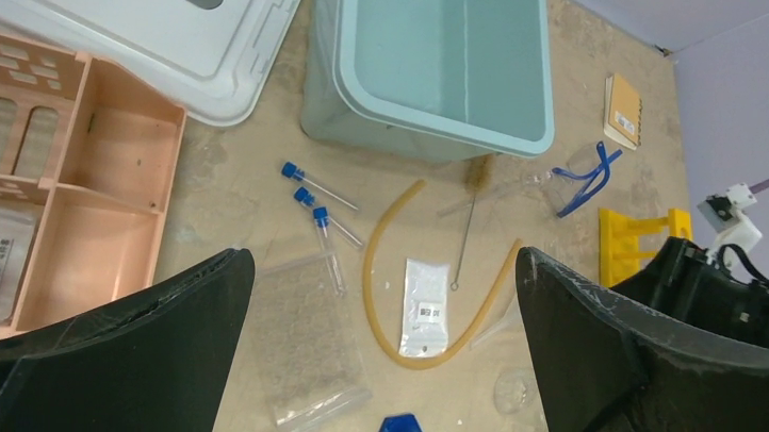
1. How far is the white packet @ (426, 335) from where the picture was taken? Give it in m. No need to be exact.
0.47
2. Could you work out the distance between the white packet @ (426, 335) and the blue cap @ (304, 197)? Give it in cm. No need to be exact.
19
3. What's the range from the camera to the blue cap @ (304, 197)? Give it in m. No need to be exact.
0.42
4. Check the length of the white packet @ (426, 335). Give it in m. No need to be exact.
0.09
